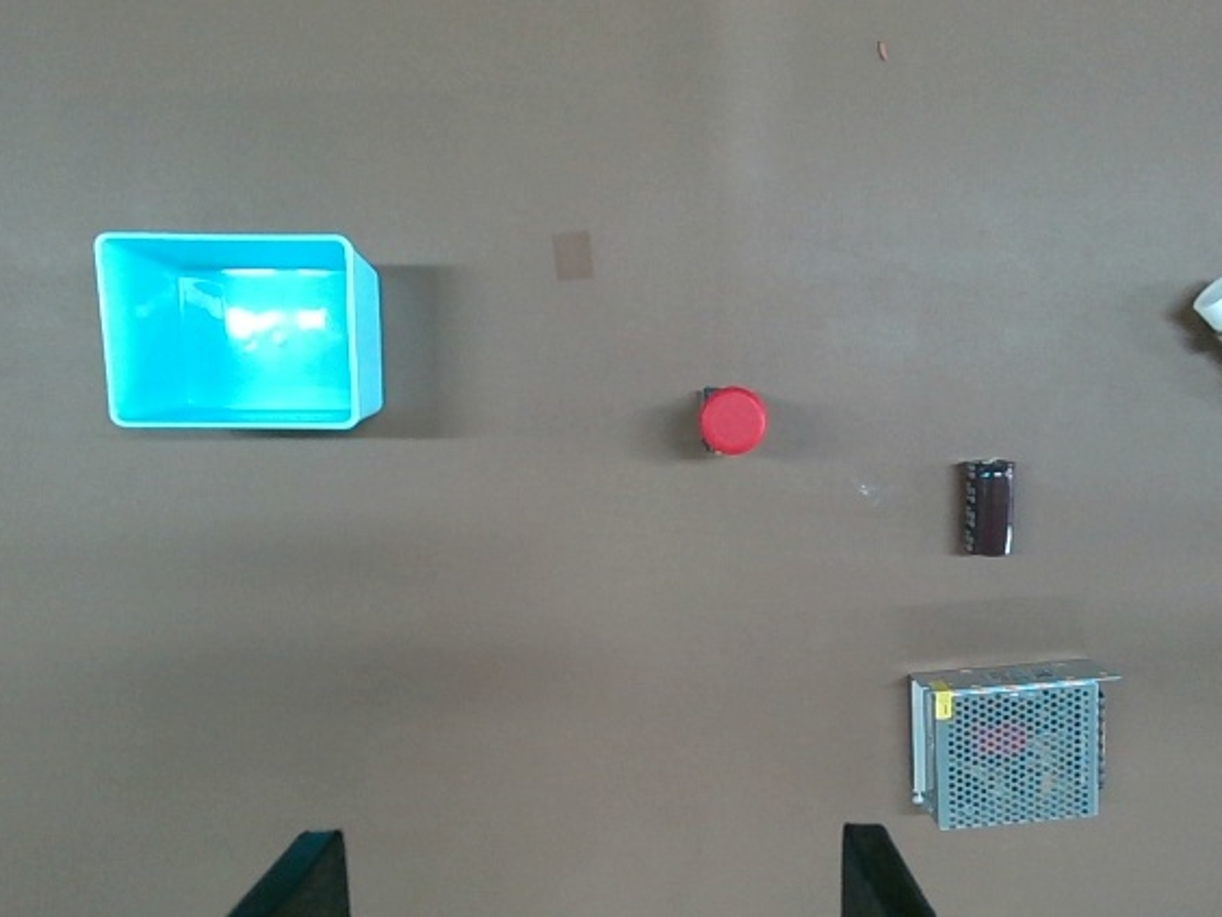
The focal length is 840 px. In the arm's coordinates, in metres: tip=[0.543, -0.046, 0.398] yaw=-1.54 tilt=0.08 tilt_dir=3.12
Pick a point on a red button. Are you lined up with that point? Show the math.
Red button: pixel (735, 410)
Going straight down, the gripper lands at: (639, 521)
Offset right in the image ~ 0.058 m
Offset up in the image ~ 0.074 m
Image right, in the arm's axes = (cos(yaw), sin(yaw)) = (cos(-1.54), sin(-1.54)) = (0.031, -1.000)
Image up, in the arm's axes = (-sin(yaw), cos(yaw)) = (1.000, 0.031)
Move = offset right * image right + offset up * image up = 0.058 * (0.031, -1.000) + 0.074 * (1.000, 0.031) = (0.076, -0.056) m
Goal = tip + move = (0.543, -0.046) + (0.076, -0.056) = (0.619, -0.102) m
Distance to move = sqrt(0.076**2 + (-0.056)**2) = 0.094 m
Lined up (within 0.02 m)? 0.094 >= 0.02, so no
